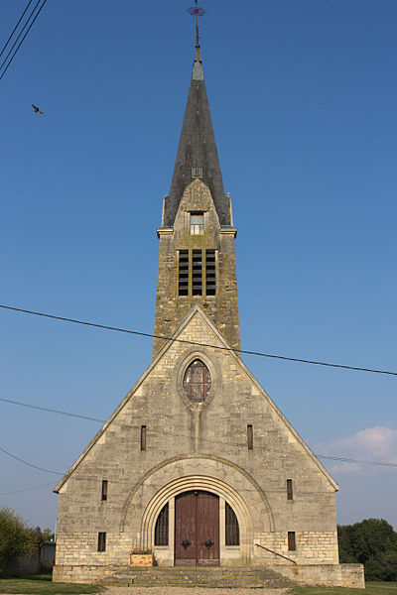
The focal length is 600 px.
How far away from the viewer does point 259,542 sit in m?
19.0

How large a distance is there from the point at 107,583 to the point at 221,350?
8.42m

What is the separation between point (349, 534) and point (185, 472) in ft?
118

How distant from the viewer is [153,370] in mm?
21328

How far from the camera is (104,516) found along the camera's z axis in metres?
19.3

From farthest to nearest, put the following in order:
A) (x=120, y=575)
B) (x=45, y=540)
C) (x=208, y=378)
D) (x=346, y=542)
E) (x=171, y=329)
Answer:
(x=346, y=542) > (x=45, y=540) > (x=171, y=329) > (x=208, y=378) > (x=120, y=575)

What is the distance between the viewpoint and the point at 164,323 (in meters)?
27.3

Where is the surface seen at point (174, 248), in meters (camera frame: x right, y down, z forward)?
(-1.18, -2.38, 29.02)

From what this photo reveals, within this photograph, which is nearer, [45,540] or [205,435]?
[205,435]

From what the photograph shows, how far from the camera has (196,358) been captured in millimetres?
21750

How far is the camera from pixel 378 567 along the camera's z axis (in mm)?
39656

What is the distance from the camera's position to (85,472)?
64.6 ft

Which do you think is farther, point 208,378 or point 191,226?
point 191,226

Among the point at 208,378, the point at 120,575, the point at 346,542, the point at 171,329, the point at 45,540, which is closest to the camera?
the point at 120,575

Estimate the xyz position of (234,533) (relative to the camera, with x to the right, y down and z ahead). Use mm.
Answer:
(1190, 7744, 19688)

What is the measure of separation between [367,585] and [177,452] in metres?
9.62

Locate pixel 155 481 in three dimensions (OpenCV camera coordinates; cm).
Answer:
(-143, 608, 1978)

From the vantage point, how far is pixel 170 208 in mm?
30734

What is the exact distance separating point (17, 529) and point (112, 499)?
13.7ft

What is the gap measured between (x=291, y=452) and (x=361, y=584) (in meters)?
4.45

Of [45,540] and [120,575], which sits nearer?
[120,575]

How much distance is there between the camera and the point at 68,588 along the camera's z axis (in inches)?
615

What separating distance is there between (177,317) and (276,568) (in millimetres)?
12009
